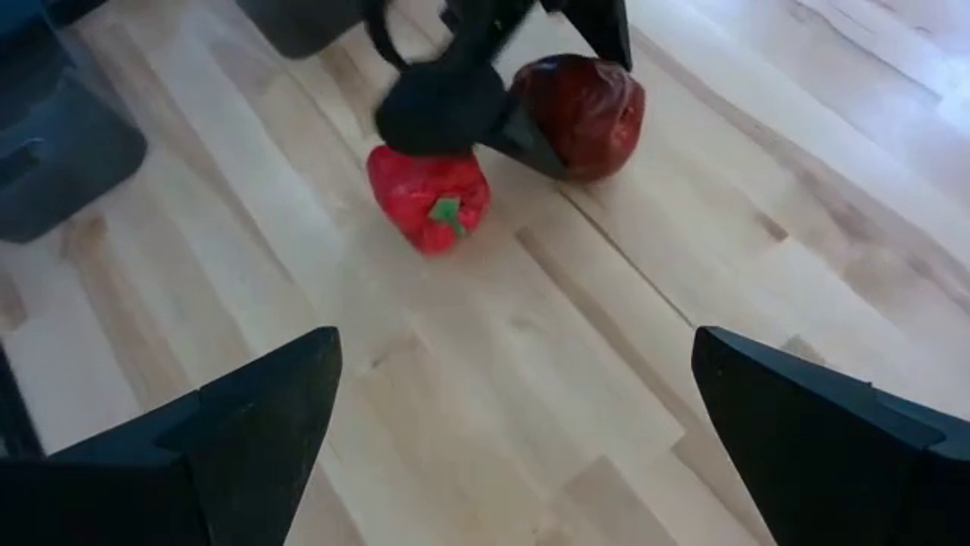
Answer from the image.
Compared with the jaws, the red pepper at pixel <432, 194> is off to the left.
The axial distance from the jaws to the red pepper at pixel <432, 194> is 18 cm.
